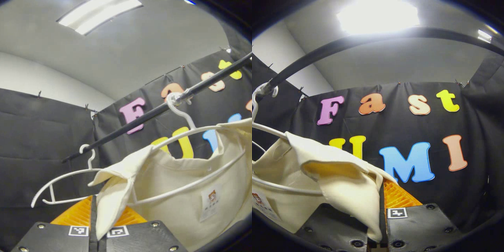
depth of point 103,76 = 273.9 cm
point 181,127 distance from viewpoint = 94.3 cm
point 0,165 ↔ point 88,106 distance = 145.8 cm
